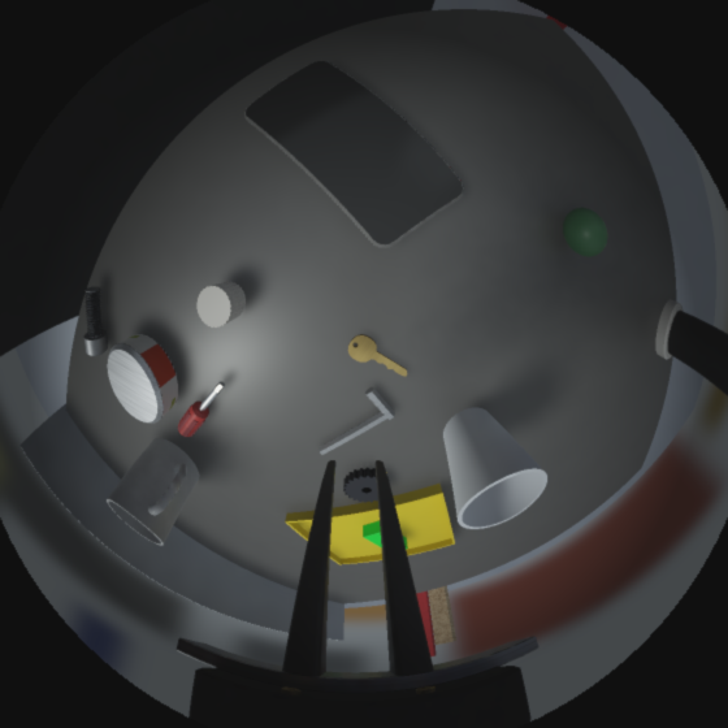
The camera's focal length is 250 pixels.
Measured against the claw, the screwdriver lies left.
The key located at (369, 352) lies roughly 3.2 in from the fingertips.
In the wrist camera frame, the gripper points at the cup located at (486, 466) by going down.
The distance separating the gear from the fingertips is 4.5 in.
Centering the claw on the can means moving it 7.1 in to the left and 1.1 in up.
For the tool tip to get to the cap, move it 3.5 in to the left, 3.1 in up and 2.1 in forward.
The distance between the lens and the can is 5.9 in.
